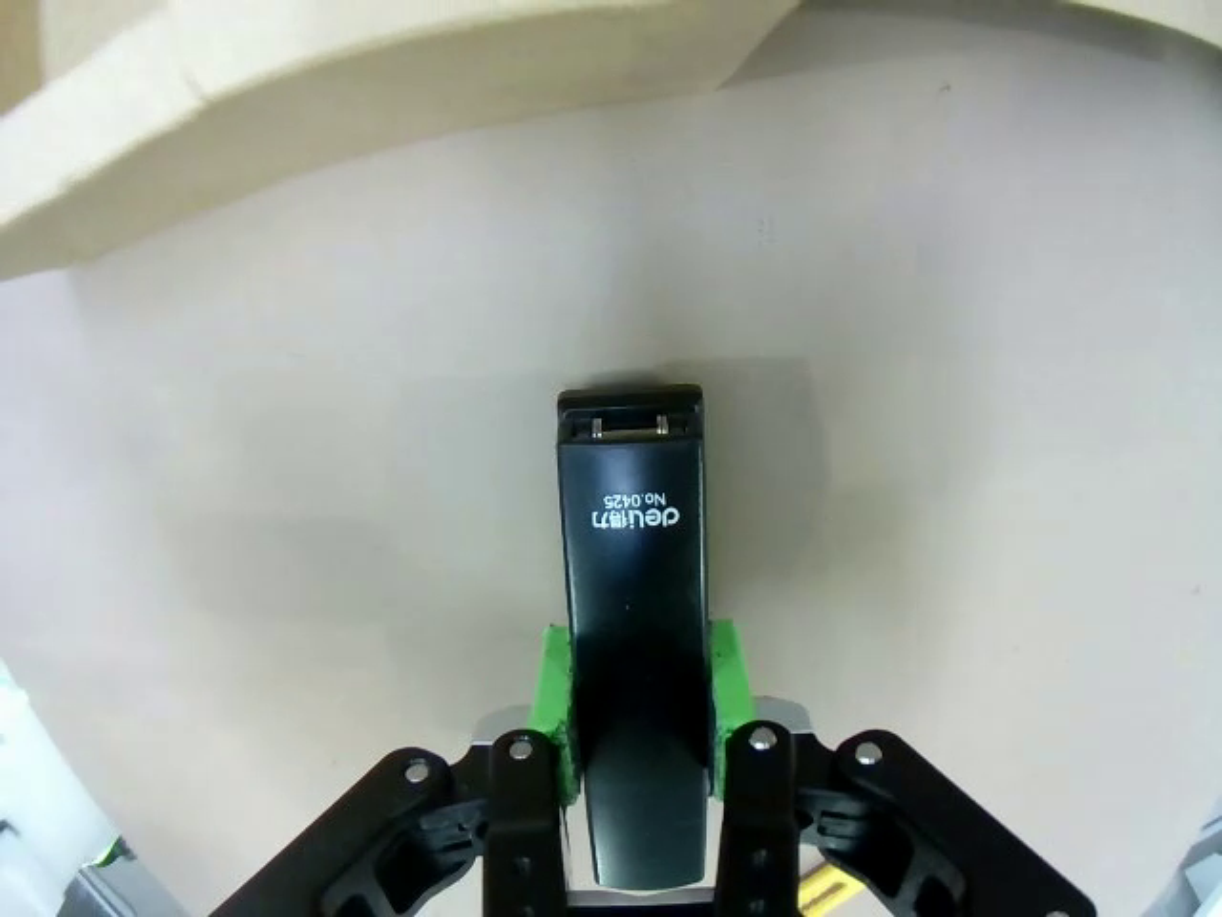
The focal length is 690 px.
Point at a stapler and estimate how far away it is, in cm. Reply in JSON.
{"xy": [634, 631], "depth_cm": 12.9}
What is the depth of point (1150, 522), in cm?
17.5
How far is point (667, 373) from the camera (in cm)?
16.3
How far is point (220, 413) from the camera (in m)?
0.170
